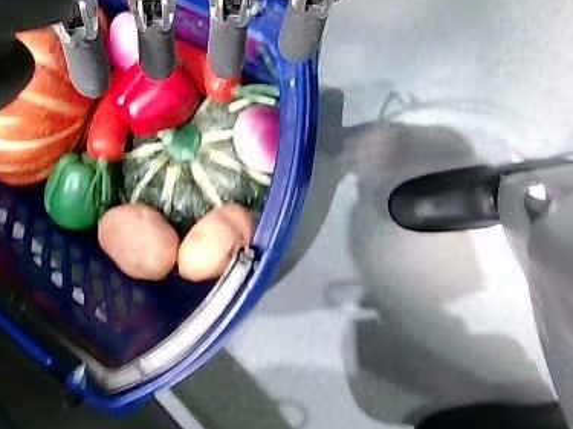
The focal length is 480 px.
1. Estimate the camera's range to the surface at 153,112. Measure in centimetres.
47.1 cm
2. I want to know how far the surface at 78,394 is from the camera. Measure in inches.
14.3 in
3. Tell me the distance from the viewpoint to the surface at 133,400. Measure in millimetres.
358 mm
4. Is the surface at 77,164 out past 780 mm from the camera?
No
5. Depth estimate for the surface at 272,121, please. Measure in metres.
0.506 m
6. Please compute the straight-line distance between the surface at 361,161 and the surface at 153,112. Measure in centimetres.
32.3 cm
